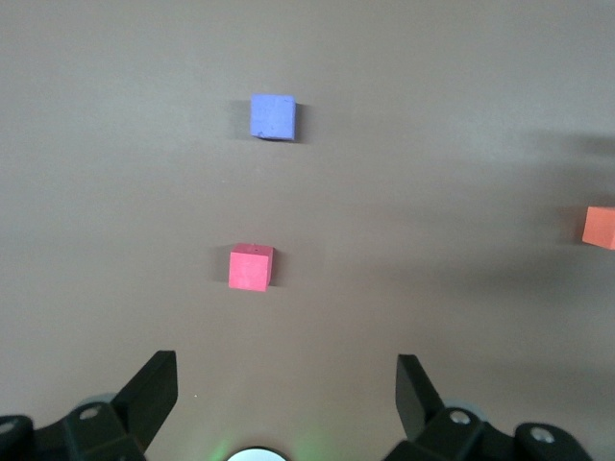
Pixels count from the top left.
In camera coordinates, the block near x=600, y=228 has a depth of 0.59 m.
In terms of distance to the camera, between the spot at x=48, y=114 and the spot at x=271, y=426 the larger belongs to the spot at x=271, y=426.
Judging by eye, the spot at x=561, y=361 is 0.66 m from the camera.
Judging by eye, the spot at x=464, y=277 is 0.64 m from the camera.
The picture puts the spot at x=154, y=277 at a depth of 0.65 m.
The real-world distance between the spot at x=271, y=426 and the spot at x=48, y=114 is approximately 0.67 m.
